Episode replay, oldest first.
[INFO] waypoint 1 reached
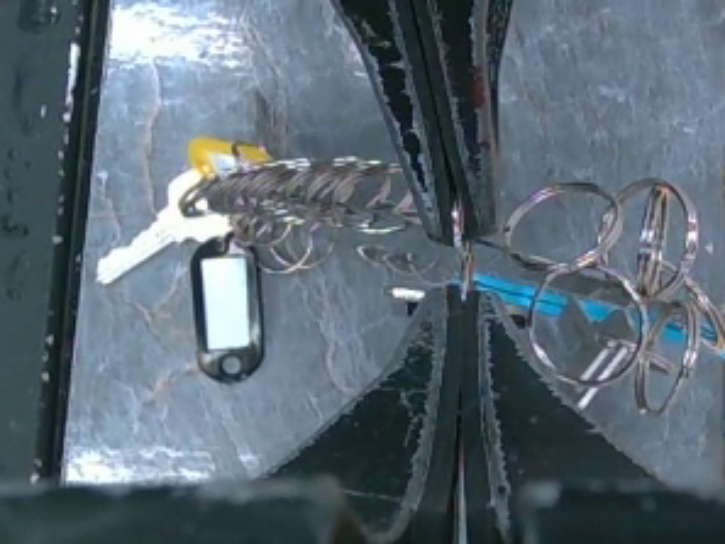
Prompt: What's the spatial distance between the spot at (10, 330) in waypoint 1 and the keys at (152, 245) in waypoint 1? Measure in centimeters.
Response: 5 cm

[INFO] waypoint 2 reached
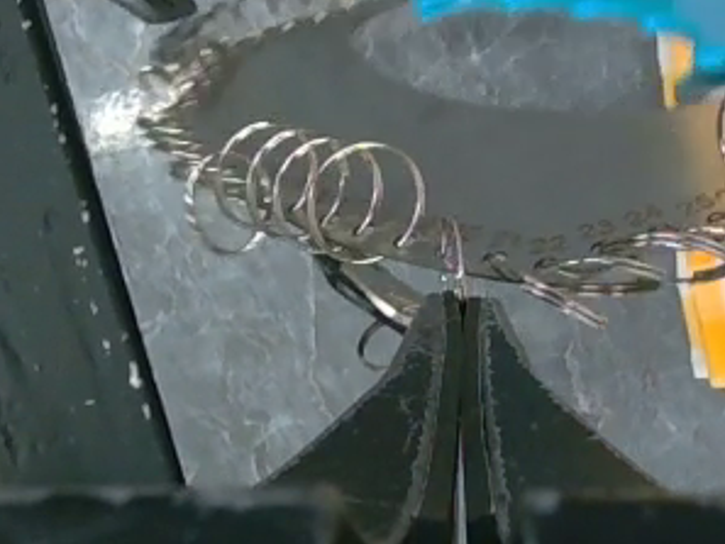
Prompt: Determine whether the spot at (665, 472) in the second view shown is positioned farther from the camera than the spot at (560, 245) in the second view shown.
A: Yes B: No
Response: A: Yes

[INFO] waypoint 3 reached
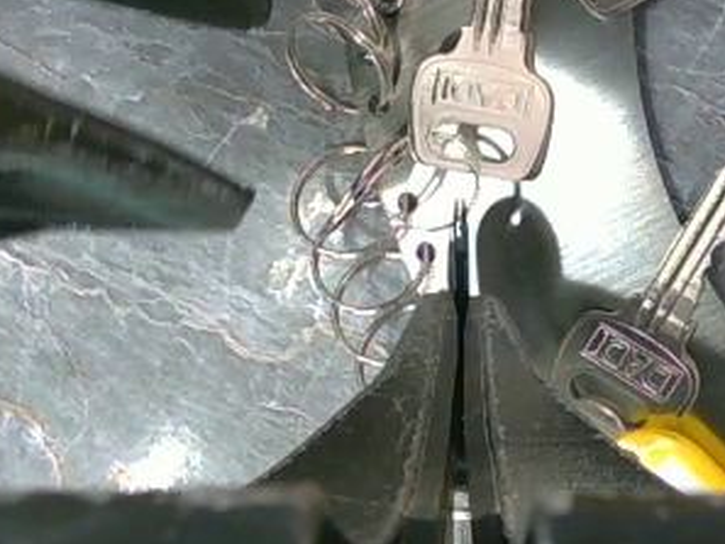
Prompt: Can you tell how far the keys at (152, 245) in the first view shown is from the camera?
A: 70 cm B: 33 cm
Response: B: 33 cm

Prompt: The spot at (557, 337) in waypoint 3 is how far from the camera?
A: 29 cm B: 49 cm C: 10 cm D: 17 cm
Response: D: 17 cm

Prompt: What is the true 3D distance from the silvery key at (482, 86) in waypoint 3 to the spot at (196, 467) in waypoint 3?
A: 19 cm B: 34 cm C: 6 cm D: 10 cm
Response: D: 10 cm

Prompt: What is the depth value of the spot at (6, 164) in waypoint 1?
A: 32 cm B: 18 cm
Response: A: 32 cm

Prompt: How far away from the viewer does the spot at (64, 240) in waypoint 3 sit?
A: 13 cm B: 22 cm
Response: B: 22 cm

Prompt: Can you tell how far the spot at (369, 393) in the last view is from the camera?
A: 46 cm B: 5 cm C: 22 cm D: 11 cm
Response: D: 11 cm

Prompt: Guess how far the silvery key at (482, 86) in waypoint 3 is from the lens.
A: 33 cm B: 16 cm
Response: B: 16 cm

